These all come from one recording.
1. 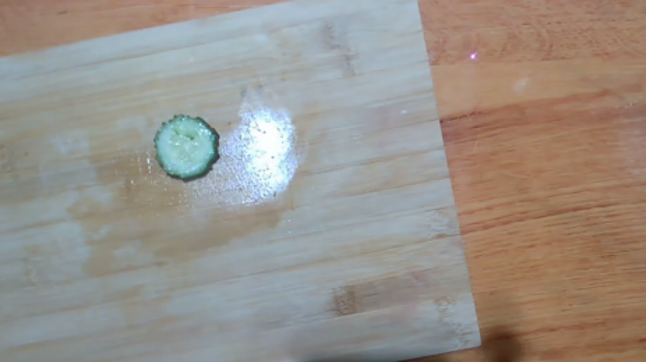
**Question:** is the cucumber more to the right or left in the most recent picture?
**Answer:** left

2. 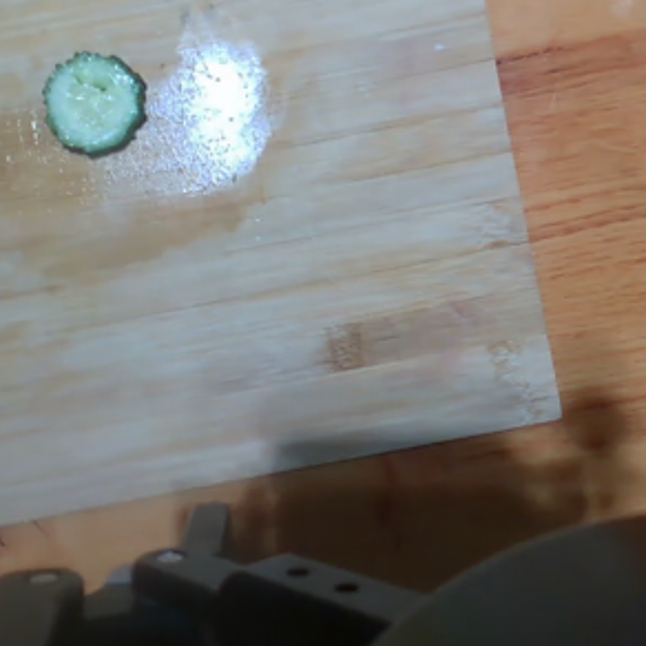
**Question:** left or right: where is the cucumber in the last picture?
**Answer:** left

